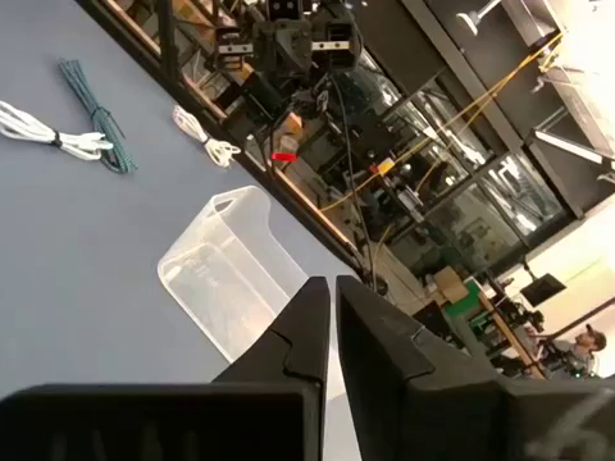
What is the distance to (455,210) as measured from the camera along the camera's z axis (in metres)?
4.30

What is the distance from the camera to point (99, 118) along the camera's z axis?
0.41 m

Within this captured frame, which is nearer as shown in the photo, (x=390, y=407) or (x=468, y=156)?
(x=390, y=407)

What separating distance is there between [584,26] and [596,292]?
7.394 ft

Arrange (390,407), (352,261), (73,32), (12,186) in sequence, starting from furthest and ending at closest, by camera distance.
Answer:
(352,261)
(73,32)
(12,186)
(390,407)

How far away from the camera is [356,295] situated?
9.1 centimetres

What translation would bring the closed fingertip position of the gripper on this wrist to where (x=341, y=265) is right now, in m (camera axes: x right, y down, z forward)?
(0.054, 0.047, 0.667)

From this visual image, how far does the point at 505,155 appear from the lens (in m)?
4.19

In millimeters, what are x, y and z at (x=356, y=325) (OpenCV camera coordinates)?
(10, 19, 82)

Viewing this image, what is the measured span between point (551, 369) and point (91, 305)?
3805mm

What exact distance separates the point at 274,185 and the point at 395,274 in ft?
12.62

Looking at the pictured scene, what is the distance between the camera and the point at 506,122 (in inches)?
161.74

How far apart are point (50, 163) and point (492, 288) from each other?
13.863 feet

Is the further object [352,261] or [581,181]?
[581,181]

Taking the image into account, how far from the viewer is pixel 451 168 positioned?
4.19 metres

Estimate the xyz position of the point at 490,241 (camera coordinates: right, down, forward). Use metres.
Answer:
(1.895, 0.112, 4.361)

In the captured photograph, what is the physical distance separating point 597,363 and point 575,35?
9.061 feet

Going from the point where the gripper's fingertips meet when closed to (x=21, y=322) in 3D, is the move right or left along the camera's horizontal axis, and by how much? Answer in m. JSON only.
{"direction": "left", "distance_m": 0.168}

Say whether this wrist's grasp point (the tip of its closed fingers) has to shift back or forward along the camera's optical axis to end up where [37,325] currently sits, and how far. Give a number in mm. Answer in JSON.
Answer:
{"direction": "forward", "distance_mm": 124}

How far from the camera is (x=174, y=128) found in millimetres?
590

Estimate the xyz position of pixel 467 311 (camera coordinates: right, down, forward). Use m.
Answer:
(1.393, 0.711, 3.671)

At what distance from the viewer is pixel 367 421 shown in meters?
0.08

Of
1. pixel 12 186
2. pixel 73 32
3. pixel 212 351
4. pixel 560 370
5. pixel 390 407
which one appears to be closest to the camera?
pixel 390 407

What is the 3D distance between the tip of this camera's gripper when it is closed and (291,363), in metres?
0.05

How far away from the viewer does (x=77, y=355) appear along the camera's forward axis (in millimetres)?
242

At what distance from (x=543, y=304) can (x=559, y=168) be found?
147.9 centimetres

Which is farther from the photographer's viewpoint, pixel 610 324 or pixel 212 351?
pixel 610 324
